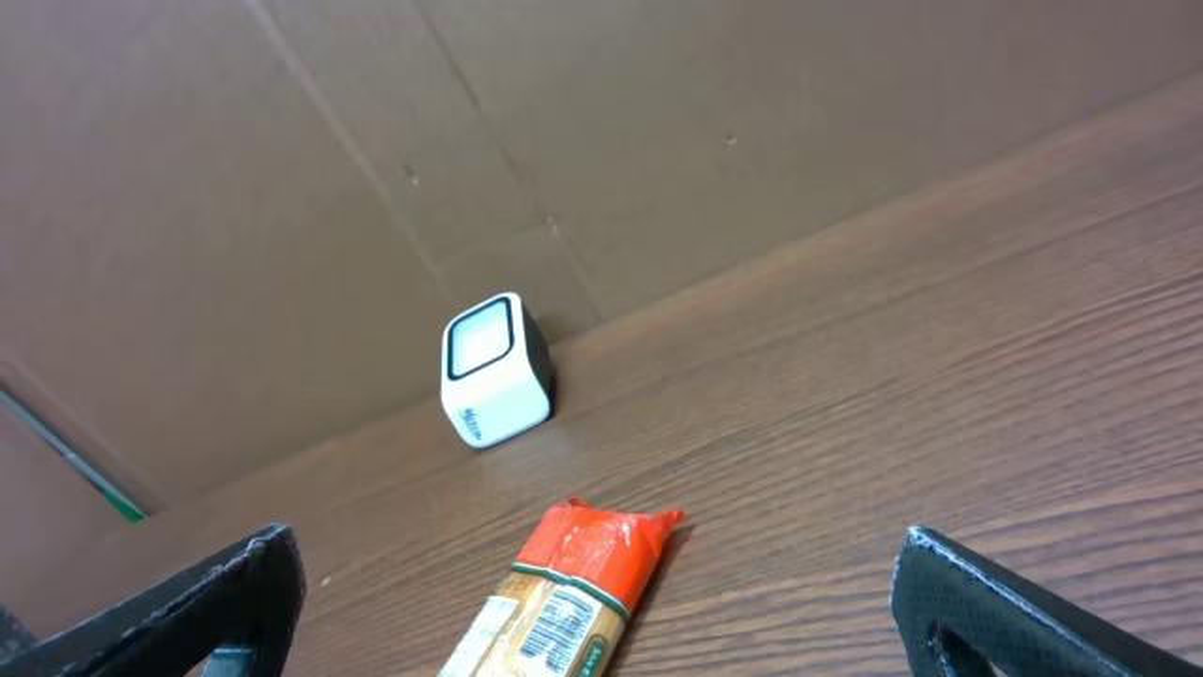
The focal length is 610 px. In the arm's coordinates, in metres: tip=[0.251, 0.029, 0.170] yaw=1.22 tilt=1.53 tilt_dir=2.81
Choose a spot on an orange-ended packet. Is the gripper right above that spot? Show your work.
Orange-ended packet: pixel (549, 623)
Going straight down, the gripper lands: below the image
Gap right in the image ≈ -0.107 m
Gap up in the image ≈ 0.130 m
Image right, in the arm's axes = (cos(yaw), sin(yaw)) = (cos(1.22), sin(1.22)) = (0.344, 0.939)
Image up, in the arm's axes = (-sin(yaw), cos(yaw)) = (-0.939, 0.344)
Move = gap right · image right + gap up · image up = -0.107 · (0.344, 0.939) + 0.130 · (-0.939, 0.344) = (-0.159, -0.056) m
Target = tip + move = (0.251, 0.029) + (-0.159, -0.056) = (0.092, -0.027) m
Length of the move = √((-0.159)² + (-0.056)²) = 0.169 m
Lined up (within 0.02 m)? 0.169 ≥ 0.02, so no
